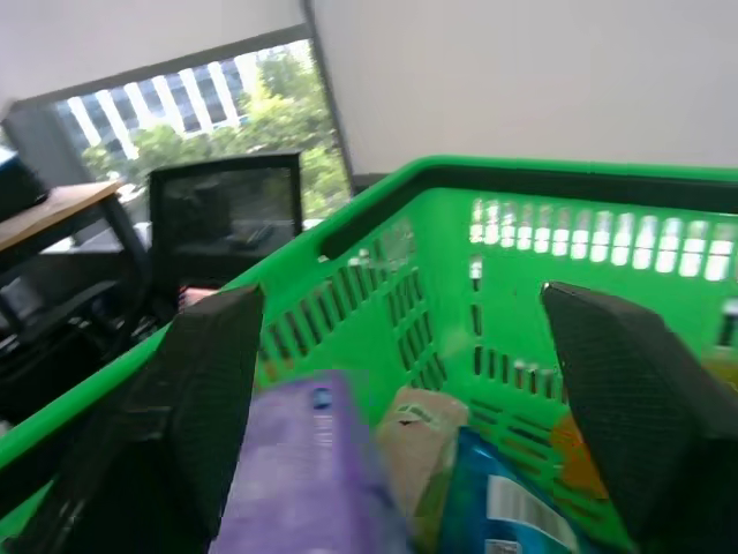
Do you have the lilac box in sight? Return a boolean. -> True
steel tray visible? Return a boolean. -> False
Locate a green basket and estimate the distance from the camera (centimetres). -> (461, 191), 33.5 cm
